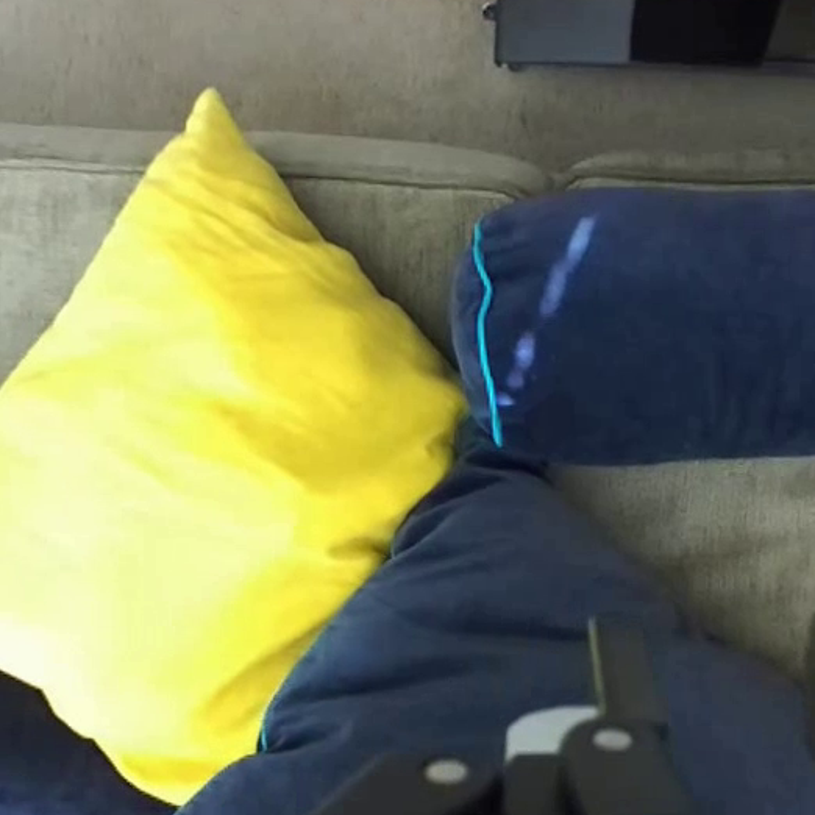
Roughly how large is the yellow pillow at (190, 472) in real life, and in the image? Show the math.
Physical span ≈ 36.3 cm
Opposite edges: (36, 684), (349, 255)
Span in the image = √((349 - 36)² + (684 - 255)²) = 531 px
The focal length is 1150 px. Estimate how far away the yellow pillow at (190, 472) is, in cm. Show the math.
Distance from the camera = focal length · physical span / span in the image = 1150 · 36.3 / 531 = 78.6 cm
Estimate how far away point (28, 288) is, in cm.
86.6
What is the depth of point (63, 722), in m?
0.853
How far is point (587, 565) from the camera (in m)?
0.742
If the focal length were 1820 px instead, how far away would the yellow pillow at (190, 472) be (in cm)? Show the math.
Distance from the camera = focal length · physical span / span in the image = 1820 · 36.3 / 531 = 124.4 cm
